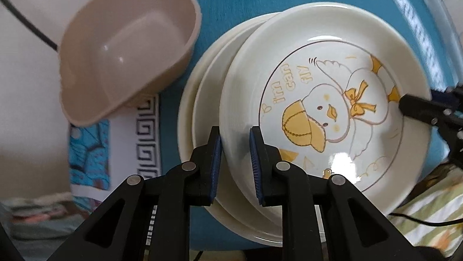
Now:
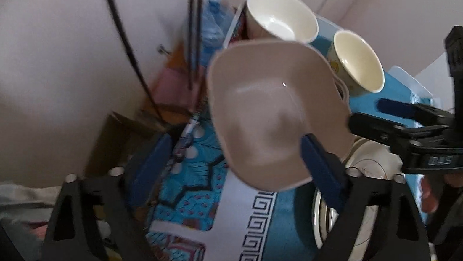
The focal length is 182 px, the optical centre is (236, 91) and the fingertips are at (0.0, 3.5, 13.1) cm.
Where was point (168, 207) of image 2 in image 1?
[78, 170]
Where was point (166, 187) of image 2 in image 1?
[73, 151]
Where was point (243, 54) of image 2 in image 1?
[92, 13]
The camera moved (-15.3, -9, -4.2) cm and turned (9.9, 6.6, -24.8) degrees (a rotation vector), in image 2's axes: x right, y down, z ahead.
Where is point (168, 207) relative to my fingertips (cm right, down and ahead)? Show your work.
Same point in image 1: (78, 170)
Lens distortion: too large to triangulate
Depth by eye ≈ 14.9 cm
Right of the camera ≈ -7.0 cm
Down from the camera ≈ 11.8 cm
Offset = (right, down, depth) − fingertips = (-7.0, 11.8, 14.9) − (0.0, 3.5, 13.1) = (-7.0, 8.3, 1.8) cm
Between the fingers? no
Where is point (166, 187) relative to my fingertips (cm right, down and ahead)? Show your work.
Same point in image 1: (73, 151)
Lens distortion: too large to triangulate
Depth by eye ≈ 15.8 cm
Right of the camera ≈ -7.2 cm
Down from the camera ≈ 9.8 cm
Offset = (right, down, depth) − fingertips = (-7.2, 9.8, 15.8) − (0.0, 3.5, 13.1) = (-7.2, 6.3, 2.7) cm
Between the fingers? no
